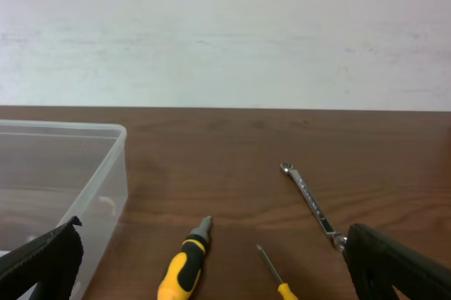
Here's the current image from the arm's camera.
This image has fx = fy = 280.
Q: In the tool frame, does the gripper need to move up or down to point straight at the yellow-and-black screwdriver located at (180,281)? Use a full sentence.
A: To aim directly at the yellow-and-black screwdriver located at (180,281), the end effector must shift, in its own frame, down.
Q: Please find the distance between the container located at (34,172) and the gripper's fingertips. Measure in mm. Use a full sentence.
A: The Euclidean distance from the gripper fingertips to the container located at (34,172) is 352 mm.
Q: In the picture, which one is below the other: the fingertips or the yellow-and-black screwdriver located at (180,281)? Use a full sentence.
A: In the picture, the yellow-and-black screwdriver located at (180,281) is below the fingertips.
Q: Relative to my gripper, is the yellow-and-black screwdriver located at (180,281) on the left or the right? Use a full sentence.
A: To reach the yellow-and-black screwdriver located at (180,281), the hand has to go left.
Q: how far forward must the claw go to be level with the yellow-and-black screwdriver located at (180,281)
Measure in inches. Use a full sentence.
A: In the pointing direction, the distance still to close between the jaws and the yellow-and-black screwdriver located at (180,281) is 3.6 in.
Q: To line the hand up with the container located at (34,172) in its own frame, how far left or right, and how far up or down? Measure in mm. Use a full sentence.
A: Aligning the claw with the container located at (34,172) in the tool frame takes 233 mm left and 111 mm down.
